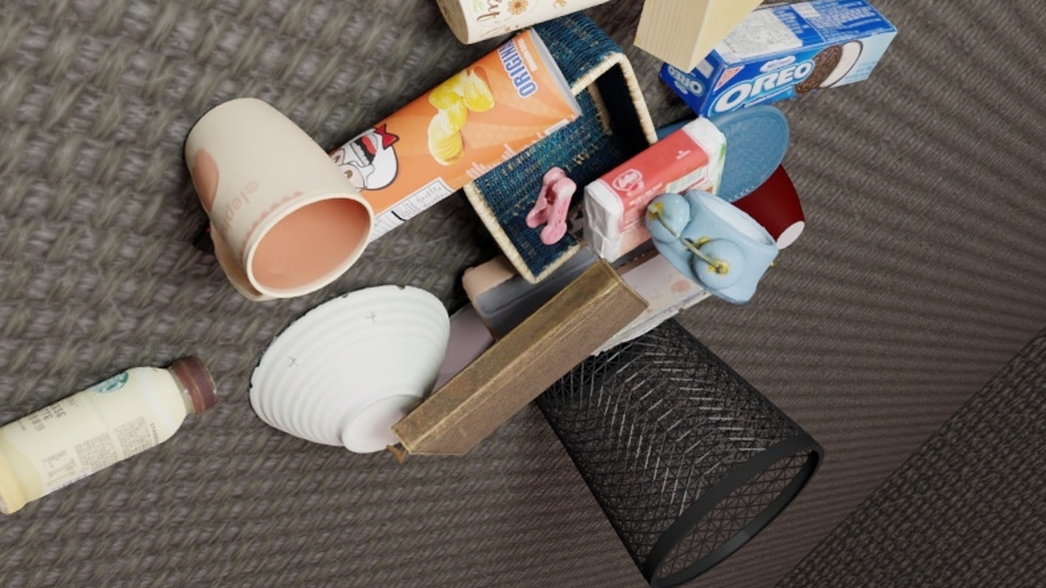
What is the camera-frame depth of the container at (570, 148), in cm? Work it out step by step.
Edge pixels: (620, 48), (487, 231)
Real span across the line of sight ≈ 16.7 cm
Span in the image = √((620 - 487)² + (231 - 48)²) = 226 px
Focal length ≈ 1220 px
Distance = focal length × real span / span in the image = 1220 × 16.7 / 226 = 90.2 cm
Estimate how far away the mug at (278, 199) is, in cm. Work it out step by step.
Edge pixels: (204, 114), (328, 284)
Real span across the line of sight ≈ 12.7 cm
Span in the image = √((328 - 204)² + (284 - 114)²) = 210 px
Distance = focal length × real span / span in the image = 1220 × 12.7 / 210 = 73.8 cm
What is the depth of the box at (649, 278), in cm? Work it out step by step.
Edge pixels: (480, 319), (694, 283)
Real span across the line of sight ≈ 18.6 cm
Span in the image = √((694 - 480)² + (319 - 283)²) = 217 px
Distance = focal length × real span / span in the image = 1220 × 18.6 / 217 = 104.6 cm
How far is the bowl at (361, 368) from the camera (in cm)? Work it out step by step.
Edge pixels: (253, 371), (439, 371)
Real span across the line of sight ≈ 15.1 cm
Span in the image = 439 - 253 = 186 px
Distance = focal length × real span / span in the image = 1220 × 15.1 / 186 = 99.0 cm
